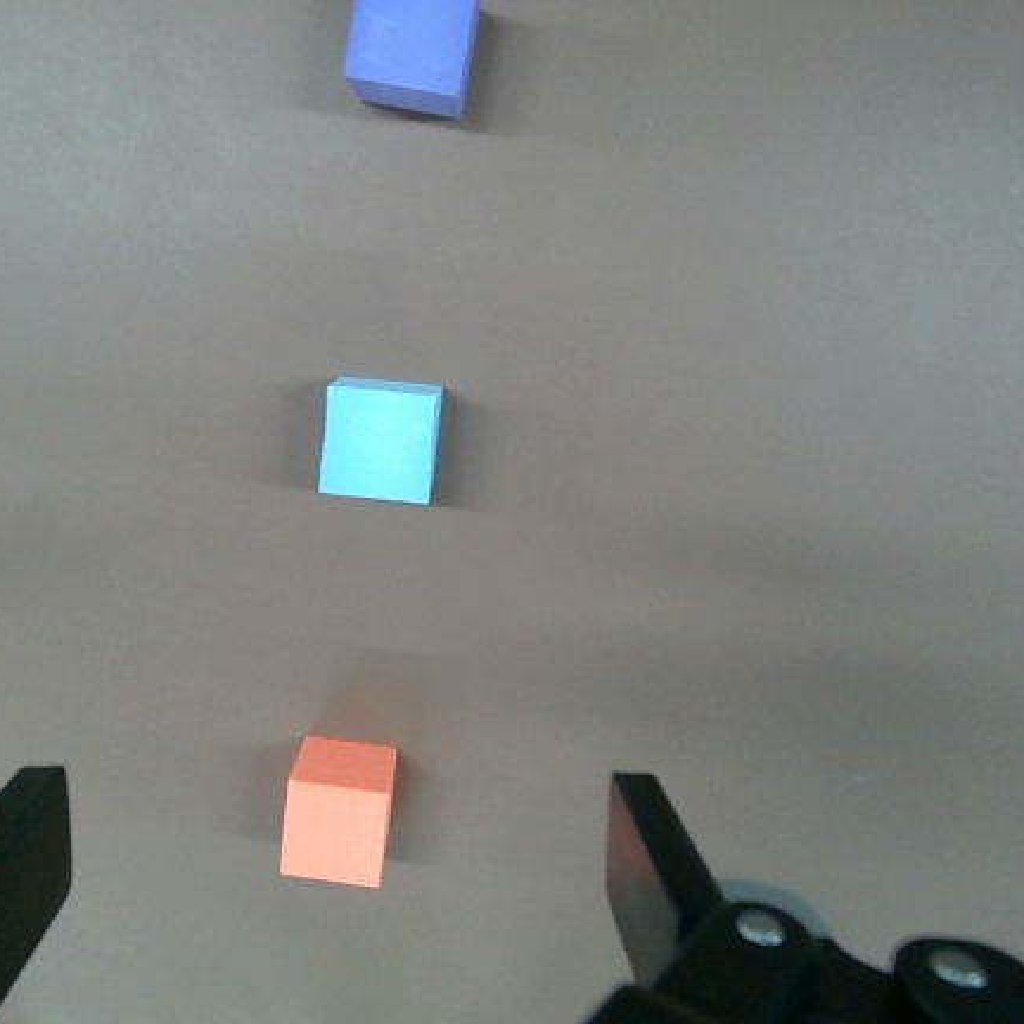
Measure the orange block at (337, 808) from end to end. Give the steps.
Actual size ≈ 8.2 cm
Edge pixels: (328, 881), (347, 743)
Apparent size = √((347 - 328)² + (881 - 743)²) = 139 px
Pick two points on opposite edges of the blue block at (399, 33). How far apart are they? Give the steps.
Actual size ≈ 6.1 cm
Edge pixels: (353, 26), (472, 45)
Apparent size = √((472 - 353)² + (45 - 26)²) = 121 px
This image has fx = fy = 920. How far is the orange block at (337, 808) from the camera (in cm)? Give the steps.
Distance from the camera = focal length × actual size / apparent size = 920 × 8.2 / 139 = 54.3 cm
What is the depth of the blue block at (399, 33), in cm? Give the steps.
Distance from the camera = focal length × actual size / apparent size = 920 × 6.1 / 121 = 46.4 cm
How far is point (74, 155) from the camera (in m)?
0.539
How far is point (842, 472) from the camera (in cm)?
54.3
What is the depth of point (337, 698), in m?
0.590
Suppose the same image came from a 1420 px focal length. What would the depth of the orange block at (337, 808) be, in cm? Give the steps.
Distance from the camera = focal length × actual size / apparent size = 1420 × 8.2 / 139 = 83.8 cm
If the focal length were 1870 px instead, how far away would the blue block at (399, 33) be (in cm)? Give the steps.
Distance from the camera = focal length × actual size / apparent size = 1870 × 6.1 / 121 = 94.3 cm
